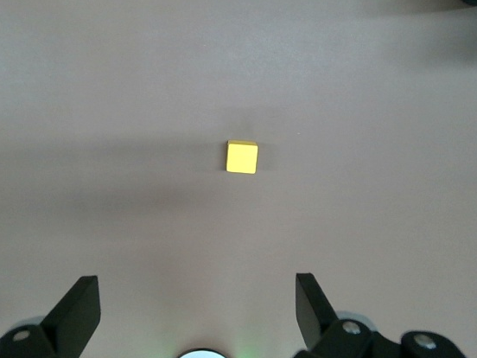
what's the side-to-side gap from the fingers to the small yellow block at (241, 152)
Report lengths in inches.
right: 2.0 inches
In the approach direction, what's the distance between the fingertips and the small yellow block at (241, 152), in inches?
16.1 inches
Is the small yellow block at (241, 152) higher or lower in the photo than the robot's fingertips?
higher
